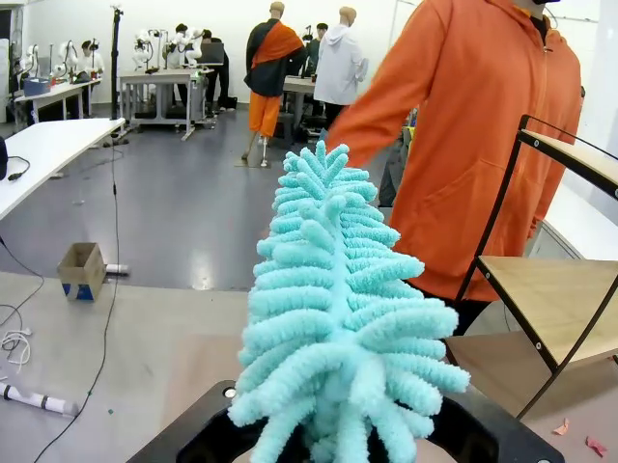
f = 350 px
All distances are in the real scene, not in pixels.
Q1. Point (379,32) and point (46,328): distance?
A1. Approximately 5.99 m.

Q2. What's the distance from my viewpoint to point (437,264)?
A2. I'd estimate 0.71 m.

Q3. What depth would a depth sensor at the camera report for point (182,17)?
A3. Somewhere near 4.57 m.

Q4. Camera-to-point (46,328) range?
A4. Roughly 1.36 m.

